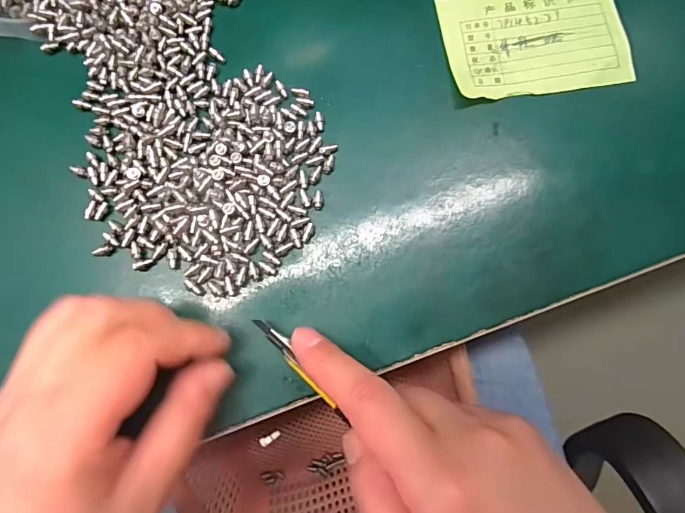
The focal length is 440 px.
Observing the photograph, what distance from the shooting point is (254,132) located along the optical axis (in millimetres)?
226

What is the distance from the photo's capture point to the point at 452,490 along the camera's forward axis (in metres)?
0.156

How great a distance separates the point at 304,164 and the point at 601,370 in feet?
5.212

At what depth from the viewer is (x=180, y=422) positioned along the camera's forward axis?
0.186 meters

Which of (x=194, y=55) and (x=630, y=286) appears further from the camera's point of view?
(x=630, y=286)

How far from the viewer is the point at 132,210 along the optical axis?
0.741ft

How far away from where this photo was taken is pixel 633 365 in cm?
140.1

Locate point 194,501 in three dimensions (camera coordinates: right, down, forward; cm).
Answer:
(-10.7, 17.3, 34.1)

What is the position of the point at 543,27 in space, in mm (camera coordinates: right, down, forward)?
(111, -128, 232)

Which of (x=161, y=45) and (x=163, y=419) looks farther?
(x=161, y=45)

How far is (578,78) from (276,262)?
188 mm

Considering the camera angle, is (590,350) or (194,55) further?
(590,350)

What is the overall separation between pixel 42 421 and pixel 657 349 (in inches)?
61.13

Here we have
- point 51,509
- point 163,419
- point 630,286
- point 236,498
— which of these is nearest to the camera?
point 51,509

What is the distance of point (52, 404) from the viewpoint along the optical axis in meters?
0.155

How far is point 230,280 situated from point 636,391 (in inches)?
61.03

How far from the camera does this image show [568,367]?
1.617 m

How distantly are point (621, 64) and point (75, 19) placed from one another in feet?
0.985

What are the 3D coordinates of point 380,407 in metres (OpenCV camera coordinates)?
(0.014, 0.054, 0.171)

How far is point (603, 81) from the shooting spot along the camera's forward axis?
23.0 cm

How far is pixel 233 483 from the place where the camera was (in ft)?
1.298

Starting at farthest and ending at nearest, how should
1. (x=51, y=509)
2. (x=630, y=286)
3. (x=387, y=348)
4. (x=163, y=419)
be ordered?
1. (x=630, y=286)
2. (x=387, y=348)
3. (x=163, y=419)
4. (x=51, y=509)

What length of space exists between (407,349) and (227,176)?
0.408 ft
